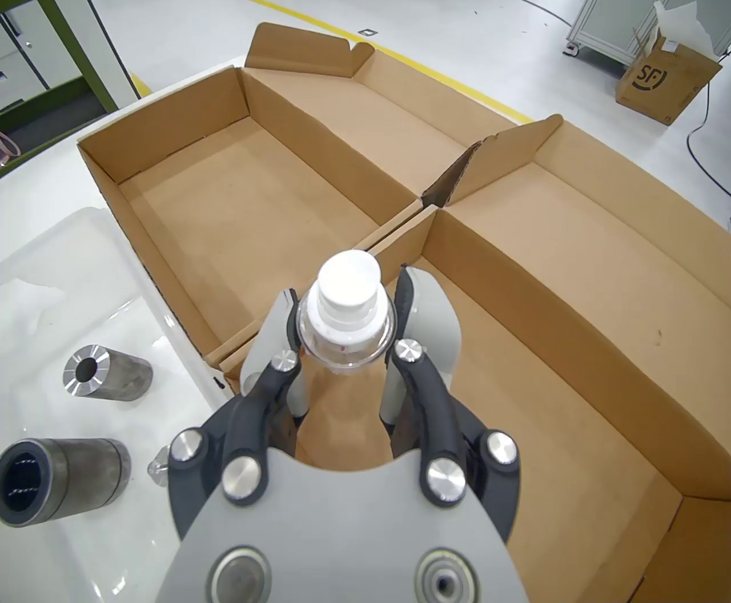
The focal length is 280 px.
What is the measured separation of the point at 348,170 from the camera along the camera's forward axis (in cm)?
28.4

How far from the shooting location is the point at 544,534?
0.589 ft

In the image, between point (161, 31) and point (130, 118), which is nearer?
point (130, 118)

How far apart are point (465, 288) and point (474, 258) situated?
3.8 cm

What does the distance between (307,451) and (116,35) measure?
3.241 meters

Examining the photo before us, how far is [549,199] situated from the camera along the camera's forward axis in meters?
0.273

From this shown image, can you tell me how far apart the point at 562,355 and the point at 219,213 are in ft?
1.203

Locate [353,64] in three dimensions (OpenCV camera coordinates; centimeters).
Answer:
(-0.2, -36.4, 42.8)

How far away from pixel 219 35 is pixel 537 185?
2.496m

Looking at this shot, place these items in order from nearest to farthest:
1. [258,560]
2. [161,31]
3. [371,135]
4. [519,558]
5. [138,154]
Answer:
[258,560], [519,558], [371,135], [138,154], [161,31]

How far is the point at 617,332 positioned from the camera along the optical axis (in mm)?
181

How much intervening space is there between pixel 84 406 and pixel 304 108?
35.6cm

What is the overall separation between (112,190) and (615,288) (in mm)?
499

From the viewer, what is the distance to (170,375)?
0.237m

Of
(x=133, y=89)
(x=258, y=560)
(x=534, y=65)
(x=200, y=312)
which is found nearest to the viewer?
(x=258, y=560)

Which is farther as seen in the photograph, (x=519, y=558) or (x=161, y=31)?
(x=161, y=31)

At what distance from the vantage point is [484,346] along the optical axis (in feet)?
0.789

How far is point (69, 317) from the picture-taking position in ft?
0.760

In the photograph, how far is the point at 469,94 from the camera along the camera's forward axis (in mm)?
1416

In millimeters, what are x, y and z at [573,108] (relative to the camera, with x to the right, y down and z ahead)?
(1202, -986, 1387)

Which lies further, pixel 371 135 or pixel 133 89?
pixel 133 89

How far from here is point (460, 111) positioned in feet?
1.224

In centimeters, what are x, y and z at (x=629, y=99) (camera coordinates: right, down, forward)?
(159.9, -109.6, 139.4)
